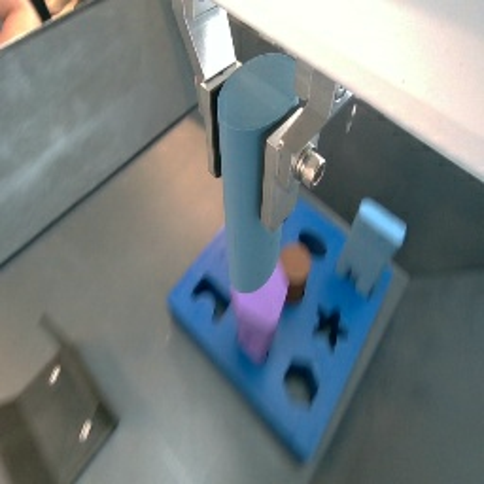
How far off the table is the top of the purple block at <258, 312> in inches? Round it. roughly 6 in
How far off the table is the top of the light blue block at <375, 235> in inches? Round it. roughly 6 in
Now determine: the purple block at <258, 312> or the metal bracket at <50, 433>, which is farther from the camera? the metal bracket
